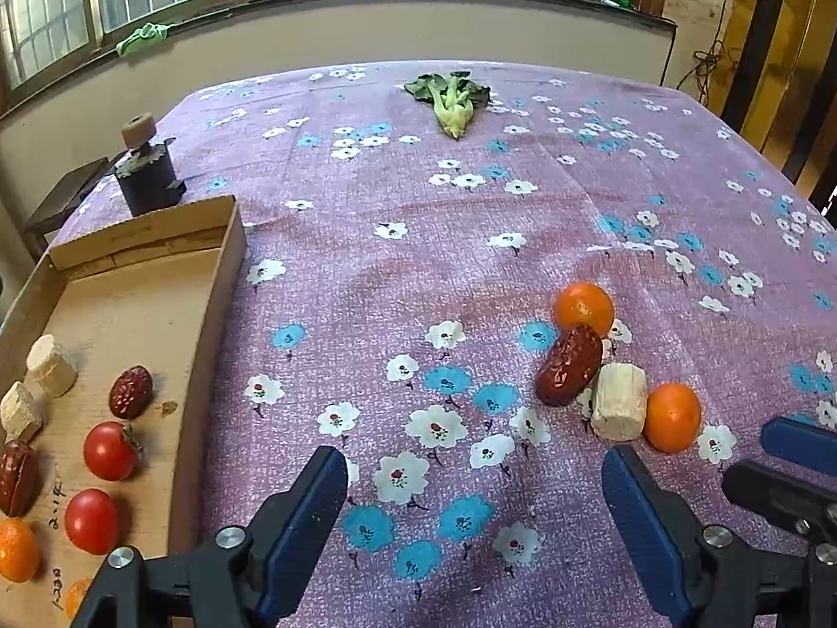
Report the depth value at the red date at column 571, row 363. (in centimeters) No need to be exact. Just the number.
20
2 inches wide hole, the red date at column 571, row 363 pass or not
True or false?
True
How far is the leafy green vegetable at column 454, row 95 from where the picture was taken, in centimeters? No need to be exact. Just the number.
41
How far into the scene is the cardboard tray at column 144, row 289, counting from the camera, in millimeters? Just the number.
231
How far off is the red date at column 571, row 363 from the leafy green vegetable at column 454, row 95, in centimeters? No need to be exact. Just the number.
36
